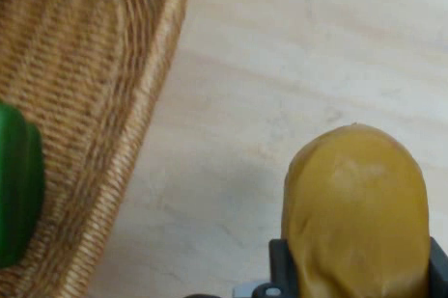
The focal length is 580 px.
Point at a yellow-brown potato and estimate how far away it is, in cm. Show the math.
Position in the image: (355, 222)
Opposite edges: (288, 241), (429, 241)
Span in the image = 429 - 288 = 141 px
True span ≈ 4.2 cm
Depth = focal length * true span / span in the image = 580 * 4.2 / 141 = 17.3 cm
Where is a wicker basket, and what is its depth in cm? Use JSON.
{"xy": [80, 46], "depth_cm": 34.9}
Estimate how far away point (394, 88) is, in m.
0.358
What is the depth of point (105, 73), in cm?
34.5
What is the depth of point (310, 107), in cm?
35.5
